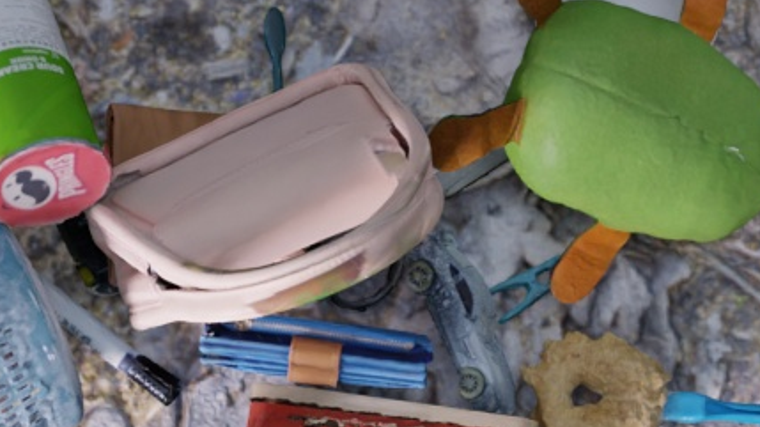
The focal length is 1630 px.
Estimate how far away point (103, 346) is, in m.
0.997
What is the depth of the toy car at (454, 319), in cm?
98.1
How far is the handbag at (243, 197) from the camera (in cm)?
88.0
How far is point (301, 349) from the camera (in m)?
0.940
